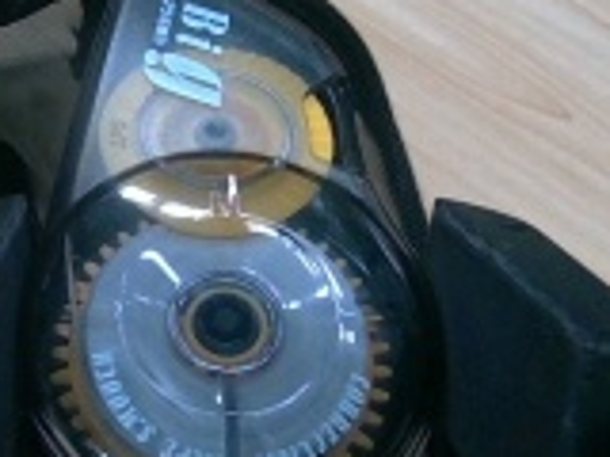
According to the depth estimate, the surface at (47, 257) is 9.2 centimeters from the camera.
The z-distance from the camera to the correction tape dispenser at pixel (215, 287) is 9.1 centimeters.
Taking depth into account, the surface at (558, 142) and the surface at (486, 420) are 18.9 centimeters apart.
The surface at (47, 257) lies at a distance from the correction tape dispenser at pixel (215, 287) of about 2.0 centimeters.
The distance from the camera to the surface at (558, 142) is 26.7 centimeters.
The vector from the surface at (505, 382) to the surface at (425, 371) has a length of 1.1 centimeters.
